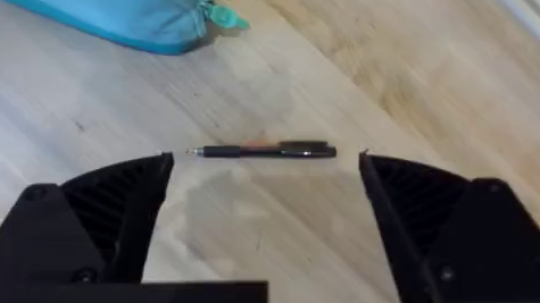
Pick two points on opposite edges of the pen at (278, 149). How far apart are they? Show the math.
Real size ≈ 13.8 cm
Edges: (191, 149), (335, 149)
Size in the image = 335 - 191 = 144 px
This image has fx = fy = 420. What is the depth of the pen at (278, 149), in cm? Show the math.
Depth = focal length × real size / size in the image = 420 × 13.8 / 144 = 40.2 cm
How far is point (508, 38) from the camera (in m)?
0.43
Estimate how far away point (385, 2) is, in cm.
42.4
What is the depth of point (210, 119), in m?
0.40
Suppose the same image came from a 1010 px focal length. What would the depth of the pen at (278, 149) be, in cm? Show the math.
Depth = focal length × real size / size in the image = 1010 × 13.8 / 144 = 96.8 cm
